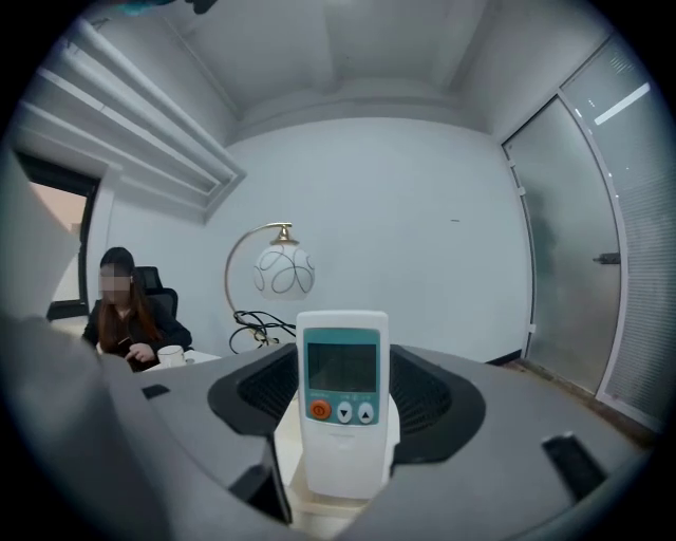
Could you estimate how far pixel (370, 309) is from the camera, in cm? 115.0 cm
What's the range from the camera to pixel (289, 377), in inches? 3.1 in
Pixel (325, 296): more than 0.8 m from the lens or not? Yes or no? yes
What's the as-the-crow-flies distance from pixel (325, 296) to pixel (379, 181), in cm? 100.0 cm
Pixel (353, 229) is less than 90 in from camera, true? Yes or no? yes
